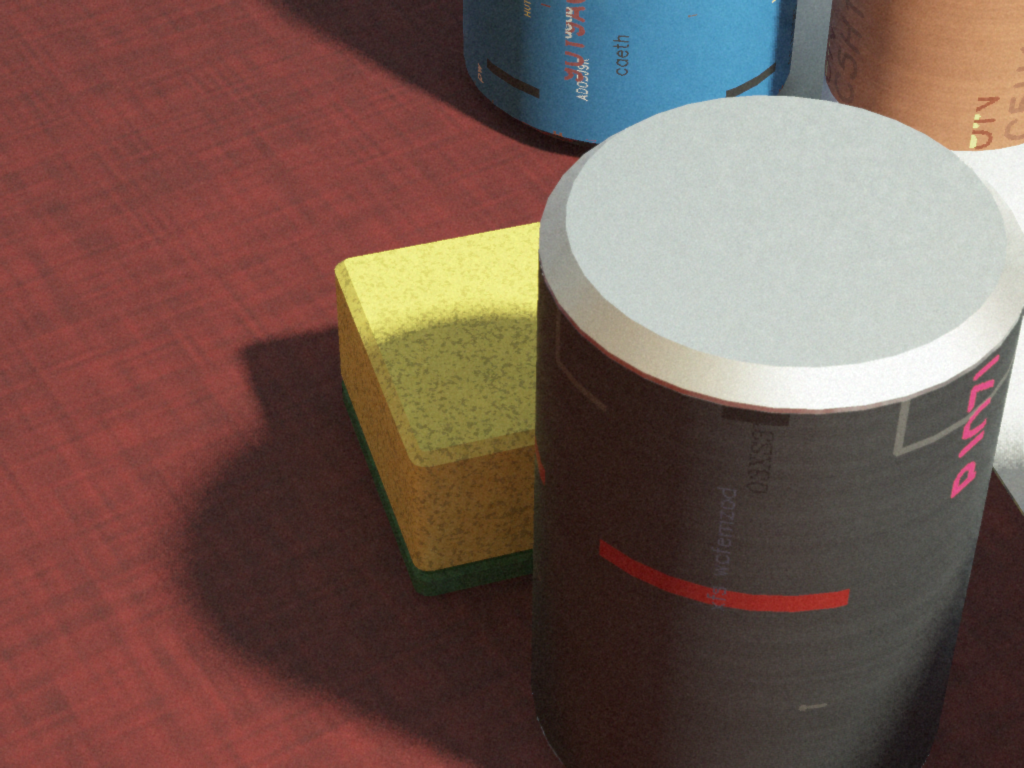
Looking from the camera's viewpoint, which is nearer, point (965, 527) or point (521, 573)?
point (965, 527)

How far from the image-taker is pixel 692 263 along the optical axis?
331mm

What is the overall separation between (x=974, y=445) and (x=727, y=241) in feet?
0.157

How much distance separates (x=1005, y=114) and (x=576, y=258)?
205 mm

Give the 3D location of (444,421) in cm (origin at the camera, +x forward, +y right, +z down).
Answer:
(41.2, -1.2, 0.7)

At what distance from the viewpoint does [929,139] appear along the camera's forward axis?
0.354m

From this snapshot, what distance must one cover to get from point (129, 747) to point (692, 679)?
109mm

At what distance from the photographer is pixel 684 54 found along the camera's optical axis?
0.511 meters

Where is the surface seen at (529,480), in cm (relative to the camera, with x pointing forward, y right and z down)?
(41.6, 0.3, 1.8)

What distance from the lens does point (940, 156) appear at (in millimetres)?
350

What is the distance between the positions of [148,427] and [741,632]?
0.165 meters

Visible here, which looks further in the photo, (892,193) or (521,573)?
(521,573)

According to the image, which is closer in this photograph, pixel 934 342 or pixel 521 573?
pixel 934 342

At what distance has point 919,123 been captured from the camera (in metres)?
0.508

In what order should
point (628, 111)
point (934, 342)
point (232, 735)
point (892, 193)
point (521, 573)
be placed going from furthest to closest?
point (628, 111), point (521, 573), point (232, 735), point (892, 193), point (934, 342)

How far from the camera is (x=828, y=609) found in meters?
0.342

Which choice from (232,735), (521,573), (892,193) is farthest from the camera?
(521,573)

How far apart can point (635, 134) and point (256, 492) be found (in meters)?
0.134

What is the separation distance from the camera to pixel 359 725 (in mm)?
407

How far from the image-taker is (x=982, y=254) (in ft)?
1.091

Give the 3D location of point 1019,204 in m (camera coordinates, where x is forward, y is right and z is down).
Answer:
(0.520, 0.117, -0.041)

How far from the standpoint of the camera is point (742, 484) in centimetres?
32.4
